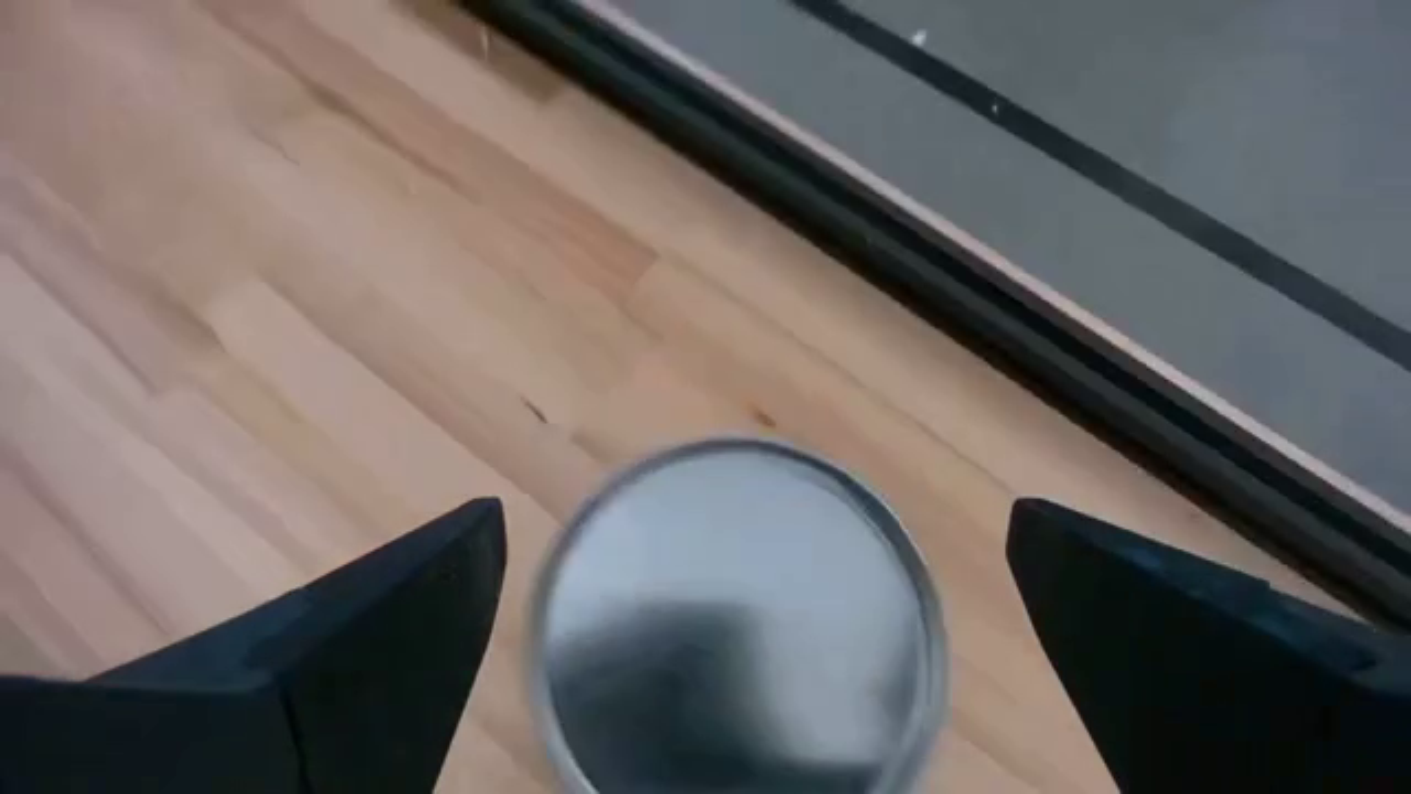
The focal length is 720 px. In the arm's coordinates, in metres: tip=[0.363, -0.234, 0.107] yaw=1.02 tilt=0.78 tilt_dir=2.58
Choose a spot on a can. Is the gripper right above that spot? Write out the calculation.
Can: at (737, 647)
Going straight down, the gripper lands at: (725, 625)
Gap right in the picture ≈ 0.003 m
Gap up in the picture ≈ -0.006 m
Picture right, in the arm's axes = (cos(yaw), sin(yaw)) = (cos(1.02), sin(1.02)) = (0.523, 0.852)
Picture up, in the arm's axes = (-sin(yaw), cos(yaw)) = (-0.852, 0.523)
Move = gap right × picture right + gap up × picture up = 0.003 × (0.523, 0.852) + (-0.006) × (-0.852, 0.523) = (0.007, -0.001) m
Target = tip + move = (0.363, -0.234) + (0.007, -0.001) = (0.370, -0.235) m
Distance to move = √(0.007² + (-0.001)²) = 0.007 m
Lined up (within 0.02 m)? 0.007 < 0.02, so yes
